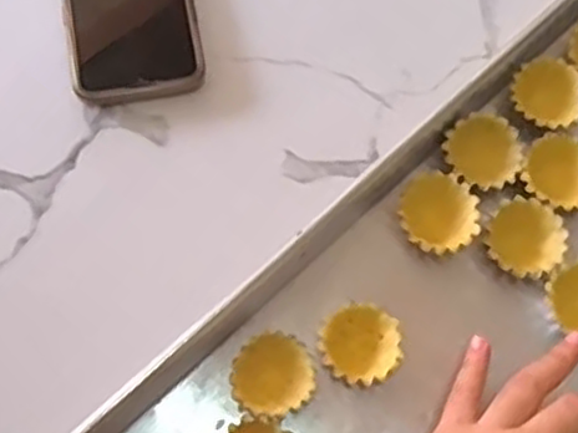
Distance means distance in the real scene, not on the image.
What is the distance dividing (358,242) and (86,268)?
155mm

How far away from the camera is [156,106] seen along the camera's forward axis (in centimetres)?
49.4

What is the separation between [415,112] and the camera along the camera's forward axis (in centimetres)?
50.5

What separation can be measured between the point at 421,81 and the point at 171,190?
0.167 meters

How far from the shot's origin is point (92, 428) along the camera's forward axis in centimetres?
41.3

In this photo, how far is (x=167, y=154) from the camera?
483 mm

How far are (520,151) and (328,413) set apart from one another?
0.184 metres

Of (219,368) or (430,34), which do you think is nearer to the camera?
(219,368)

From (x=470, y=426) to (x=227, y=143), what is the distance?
203 millimetres

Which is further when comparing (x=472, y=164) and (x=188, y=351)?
(x=472, y=164)

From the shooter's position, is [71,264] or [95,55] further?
[95,55]

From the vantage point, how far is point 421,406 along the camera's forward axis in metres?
0.463

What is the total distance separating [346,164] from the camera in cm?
49.5

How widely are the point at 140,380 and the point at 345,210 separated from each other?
146 millimetres

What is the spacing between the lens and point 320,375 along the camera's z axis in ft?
1.503

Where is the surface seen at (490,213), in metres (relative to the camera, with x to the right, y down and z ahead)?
(0.111, -0.002, 0.477)

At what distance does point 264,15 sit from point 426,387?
0.242 m

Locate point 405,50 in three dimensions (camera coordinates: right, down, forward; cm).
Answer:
(7.1, -10.3, 51.5)

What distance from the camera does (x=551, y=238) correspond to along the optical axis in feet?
1.566

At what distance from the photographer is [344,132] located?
49.8 centimetres

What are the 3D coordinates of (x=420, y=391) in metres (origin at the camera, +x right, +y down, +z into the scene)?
(0.070, 0.095, 0.466)
